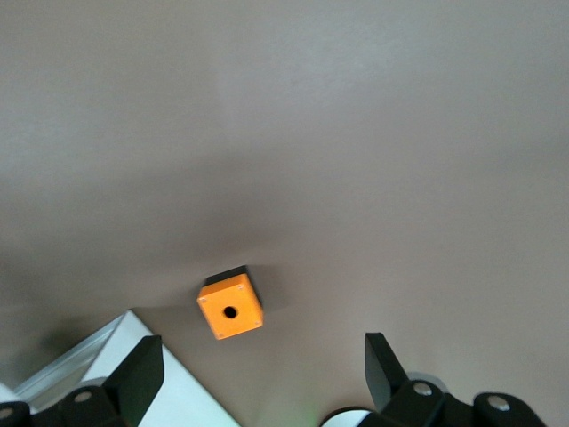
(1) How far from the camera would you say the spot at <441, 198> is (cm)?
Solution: 52.8
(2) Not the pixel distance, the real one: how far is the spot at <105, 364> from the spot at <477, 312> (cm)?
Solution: 59.2
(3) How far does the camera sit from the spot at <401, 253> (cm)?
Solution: 55.4
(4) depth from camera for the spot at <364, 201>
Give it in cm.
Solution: 52.6
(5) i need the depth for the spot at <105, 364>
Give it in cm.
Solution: 45.6
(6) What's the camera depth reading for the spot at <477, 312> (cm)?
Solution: 59.3
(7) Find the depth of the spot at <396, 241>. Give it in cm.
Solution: 54.7
